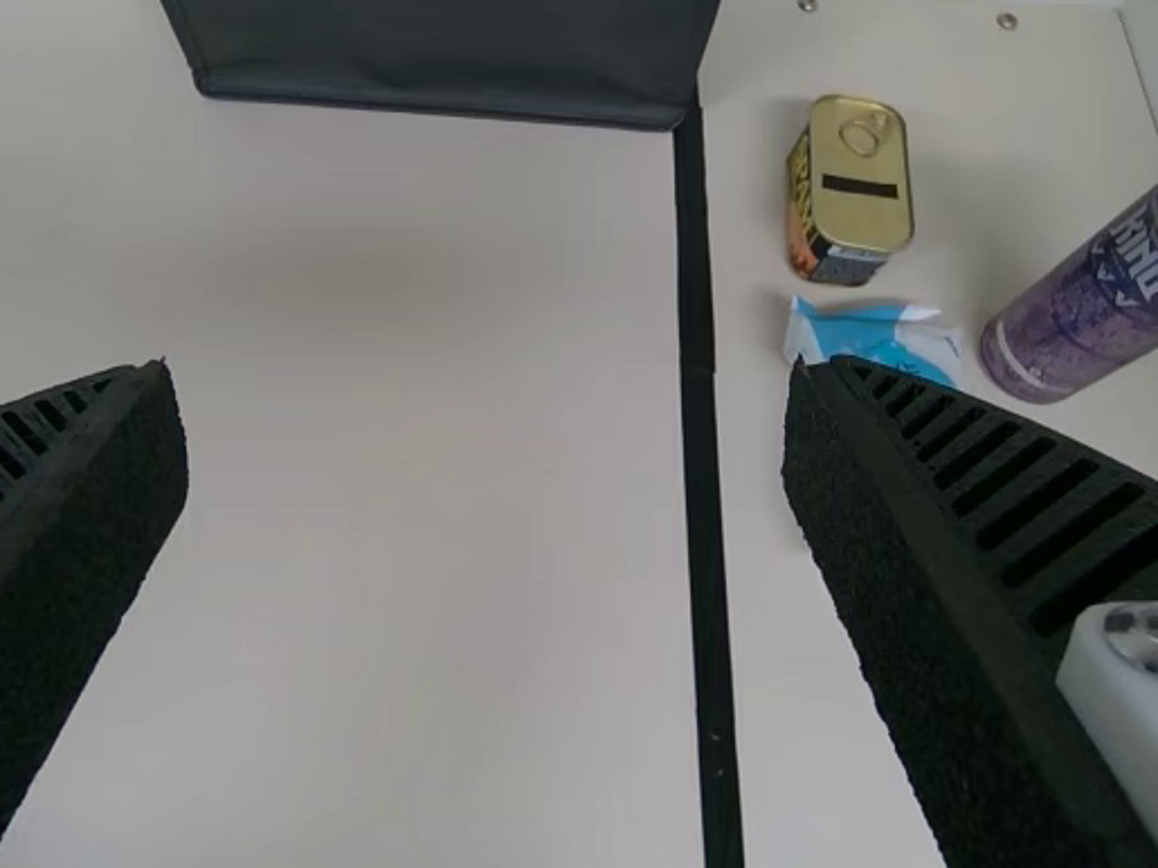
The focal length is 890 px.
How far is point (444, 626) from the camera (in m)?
0.408
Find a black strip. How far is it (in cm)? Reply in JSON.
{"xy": [693, 248], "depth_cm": 50.5}
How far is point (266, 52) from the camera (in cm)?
49.8
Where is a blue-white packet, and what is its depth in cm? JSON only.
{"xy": [902, 338], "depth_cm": 43.6}
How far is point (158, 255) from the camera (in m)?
0.478
